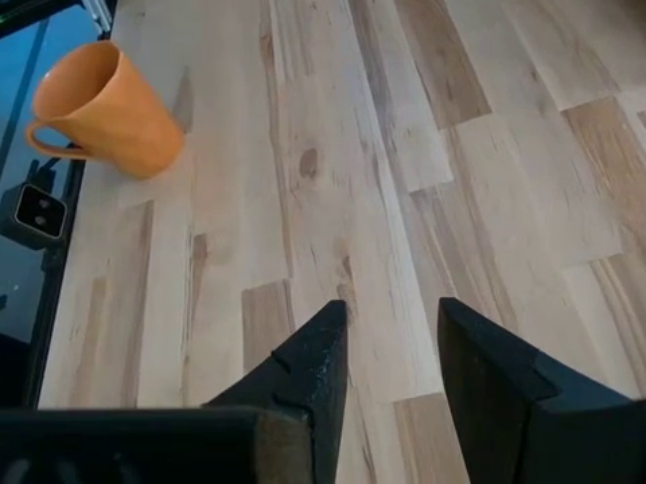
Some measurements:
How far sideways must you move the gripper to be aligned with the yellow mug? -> left 0.211 meters
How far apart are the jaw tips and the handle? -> approx. 0.414 meters
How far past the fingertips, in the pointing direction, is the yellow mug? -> approx. 0.261 meters
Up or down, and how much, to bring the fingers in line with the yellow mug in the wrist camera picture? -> up 0.039 meters
